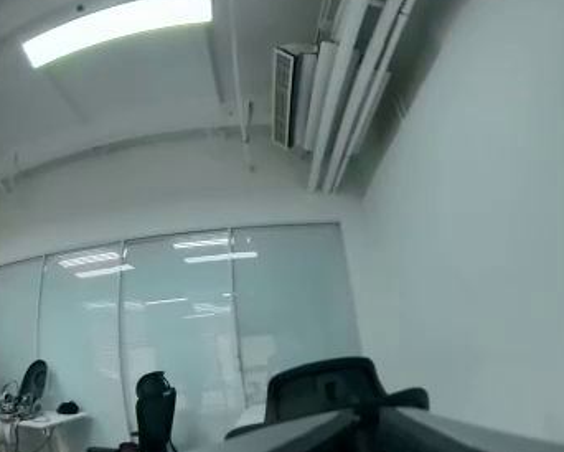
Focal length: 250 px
How far away does the surface at (197,350) sit from the point where this was shot?
(A) 3.0 ft
(B) 14.2 ft
(C) 6.5 ft
(D) 31.0 ft
=> C
Could you estimate how far the surface at (319,83) is from the camera?
(A) 5.6 ft
(B) 18.4 ft
(C) 10.1 ft
(D) 33.5 ft
=> A
Please report the distance between the lens and the surface at (173,167).
(A) 41.6 ft
(B) 19.6 ft
(C) 9.3 ft
=> C
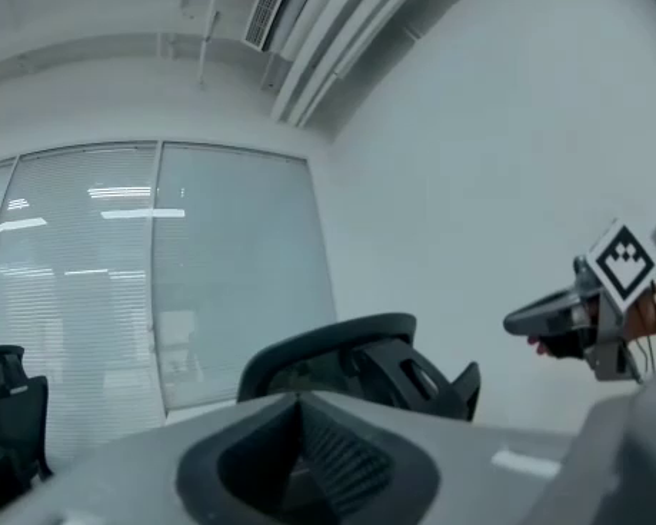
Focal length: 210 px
How far away does the surface at (183,322) sit from the point where this was shot?
(A) 2.9 ft
(B) 4.2 ft
=> A
Could you estimate how far the surface at (115,392) is from the camera?
(A) 2.0 ft
(B) 9.1 ft
(C) 4.2 ft
=> A
Please report the distance between the lens and the surface at (106,170).
(A) 2.7 ft
(B) 5.1 ft
(C) 9.5 ft
(D) 17.7 ft
=> A
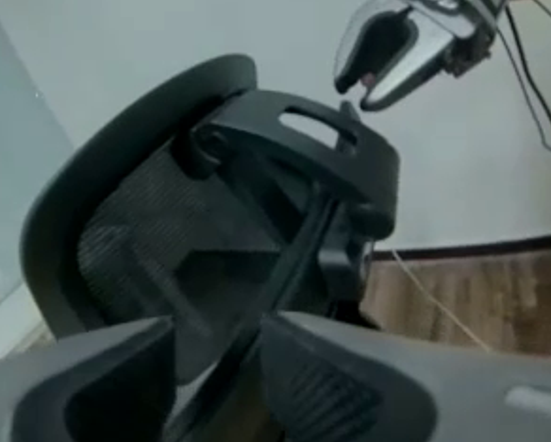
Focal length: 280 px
How far away does the surface at (384,82) sit from the point where this was shot?
(A) 0.1 ft
(B) 0.7 ft
(C) 0.4 ft
(D) 0.2 ft
=> B
Could you estimate how far the surface at (29,125) is from the camera?
(A) 2.0 ft
(B) 7.1 ft
(C) 3.8 ft
=> C
Please report the distance between the lens and the surface at (274,40).
(A) 6.0 ft
(B) 3.0 ft
=> B
